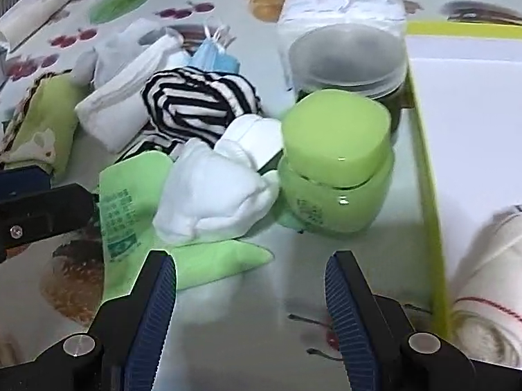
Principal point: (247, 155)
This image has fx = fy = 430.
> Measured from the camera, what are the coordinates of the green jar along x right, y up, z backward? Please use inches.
(1.5, -0.1, -7.1)
